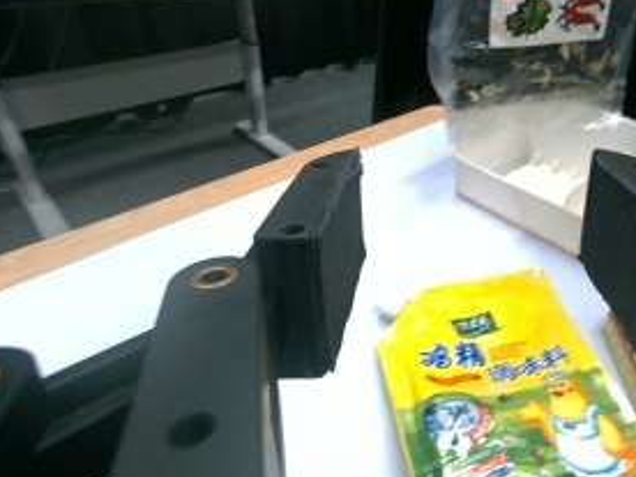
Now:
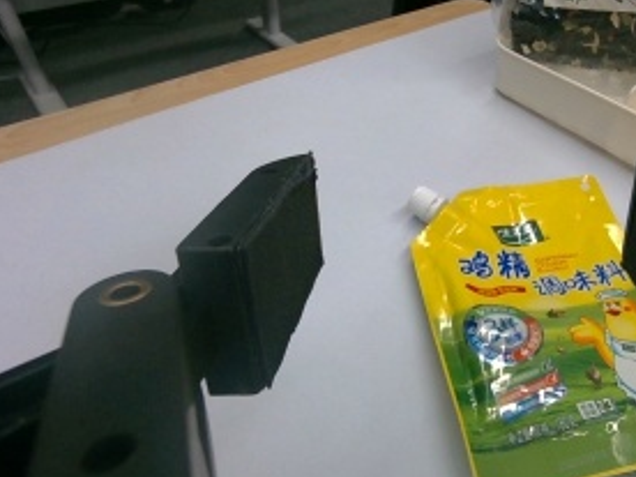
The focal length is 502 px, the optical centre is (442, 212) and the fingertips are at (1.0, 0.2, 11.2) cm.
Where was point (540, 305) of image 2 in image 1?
[492, 391]
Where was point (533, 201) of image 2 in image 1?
[488, 294]
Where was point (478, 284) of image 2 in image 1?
[437, 375]
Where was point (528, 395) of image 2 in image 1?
[480, 474]
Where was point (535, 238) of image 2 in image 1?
[490, 328]
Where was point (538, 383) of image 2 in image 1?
[488, 463]
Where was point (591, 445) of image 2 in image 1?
out of view
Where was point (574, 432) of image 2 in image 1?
out of view
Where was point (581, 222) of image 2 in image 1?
[531, 311]
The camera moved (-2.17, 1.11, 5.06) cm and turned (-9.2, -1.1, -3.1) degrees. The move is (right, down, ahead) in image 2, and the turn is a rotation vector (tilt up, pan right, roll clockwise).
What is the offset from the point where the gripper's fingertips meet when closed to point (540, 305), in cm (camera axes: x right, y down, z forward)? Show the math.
Same point in image 1: (492, 391)
Lens distortion: small
Corrected for the turn = (492, 391) rotated by (9.2, 1.1, 3.1) degrees = (492, 307)
Disparity in x = 492 - 540 = -48 px
Pixels from centre = 492 - 442 = 50 px
Depth = (focal length * move right - pixels from centre * move ahead) / disparity = (502 * (-2.17) - 50 * 5.06) / (-48) = (-1089.34 - 253) / (-48) = -1342.34 / (-48) = 28.0 cm
Right of the camera = (x - centre x) * depth / focal length = (540 - 442) * 28.0 / 502 = 5.5 cm
Down from the camera = (y - centre y) * depth / focal length = (305 - 212) * 28.0 / 502 = 5.2 cm
Offset = (right, down, depth) - fingertips = (5.5, 5.2, 28.0) - (1.0, 0.2, 11.2) = (4.5, 5.0, 16.8) cm
Between the fingers? no
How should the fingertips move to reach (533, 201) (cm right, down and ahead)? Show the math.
Same point in image 1: (488, 294)
Lens distortion: small
Corrected for the turn = (488, 294) rotated by (9.2, 1.1, 3.1) degrees = (495, 215)
Disparity in x = 495 - 533 = -38 px
Pixels from centre = 495 - 442 = 53 px
Depth = (focal length * move right - pixels from centre * move ahead) / disparity = (502 * (-2.17) - 53 * 5.06) / (-38) = (-1089.34 - 268.18) / (-38) = -1357.52 / (-38) = 35.7 cm
Right of the camera = (x - centre x) * depth / focal length = (533 - 442) * 35.7 / 502 = 6.5 cm
Down from the camera = (y - centre y) * depth / focal length = (201 - 212) * 35.7 / 502 = -0.8 cm
Offset = (right, down, depth) - fingertips = (6.5, -0.8, 35.7) - (1.0, 0.2, 11.2) = (5.5, -1.0, 24.5) cm
Between the fingers? no
